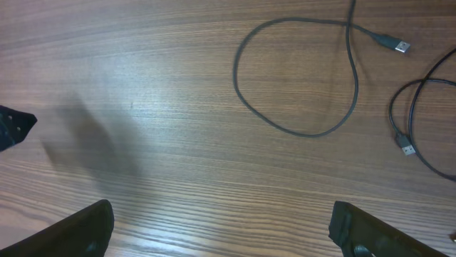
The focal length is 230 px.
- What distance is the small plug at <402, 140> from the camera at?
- approximately 32.7 cm
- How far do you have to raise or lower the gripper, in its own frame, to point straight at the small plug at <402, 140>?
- down 8.0 cm
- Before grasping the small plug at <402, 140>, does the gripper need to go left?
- nope
